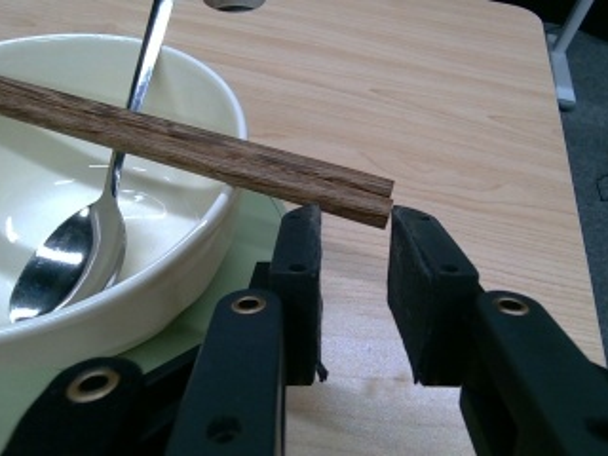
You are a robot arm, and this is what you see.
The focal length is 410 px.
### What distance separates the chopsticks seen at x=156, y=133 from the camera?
About 4 inches from the camera.

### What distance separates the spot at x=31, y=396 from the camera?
About 6 inches from the camera.

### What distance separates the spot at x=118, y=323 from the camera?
About 4 inches from the camera.

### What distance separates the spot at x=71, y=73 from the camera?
About 6 inches from the camera.

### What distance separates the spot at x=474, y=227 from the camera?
About 8 inches from the camera.

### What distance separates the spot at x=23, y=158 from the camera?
About 7 inches from the camera.

